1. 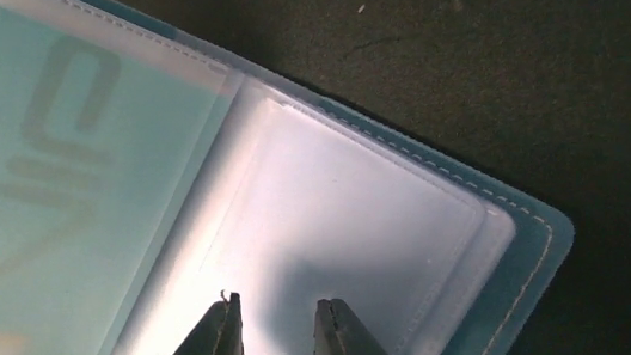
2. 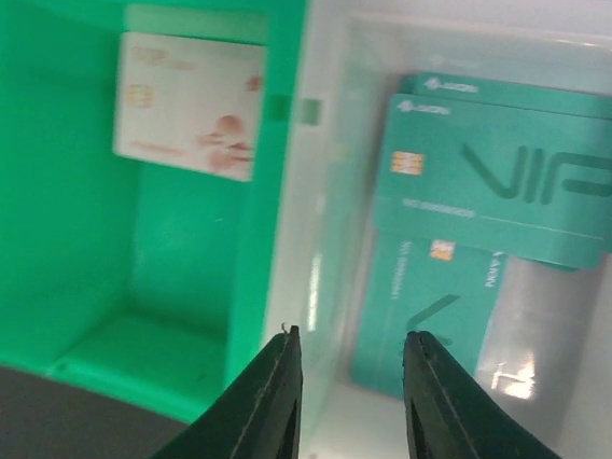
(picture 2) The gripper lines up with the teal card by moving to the right.
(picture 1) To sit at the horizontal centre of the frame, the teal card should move right.
